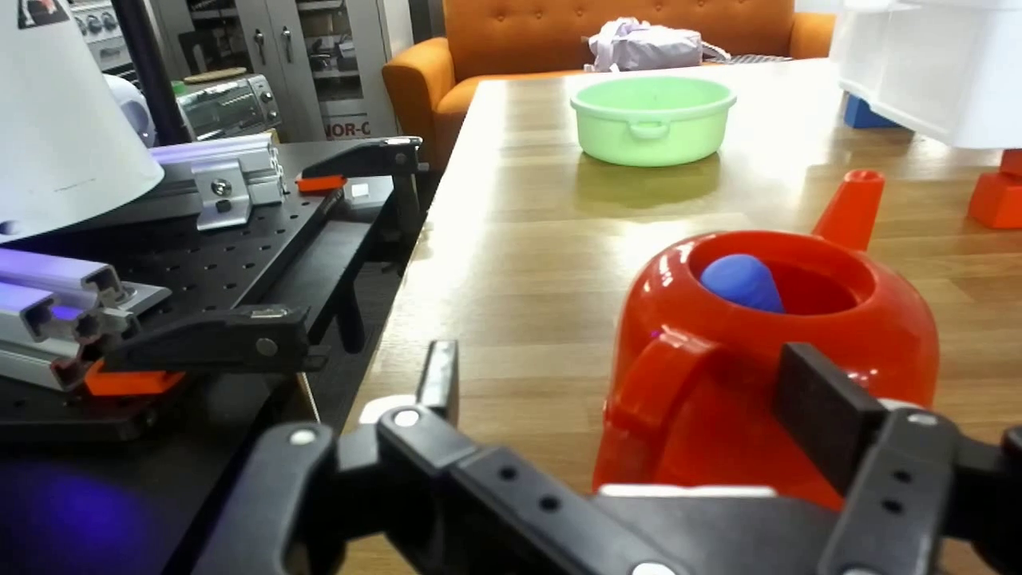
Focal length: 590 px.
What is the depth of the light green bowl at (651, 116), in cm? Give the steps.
True size ≈ 13.3 cm
Edges: (577, 121), (726, 121)
Size in the image = 726 - 577 = 149 px
Distance from the camera = focal length × true size / size in the image = 590 × 13.3 / 149 = 52.7 cm
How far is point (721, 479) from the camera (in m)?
0.174
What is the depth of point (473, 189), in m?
0.515
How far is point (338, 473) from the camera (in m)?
0.108
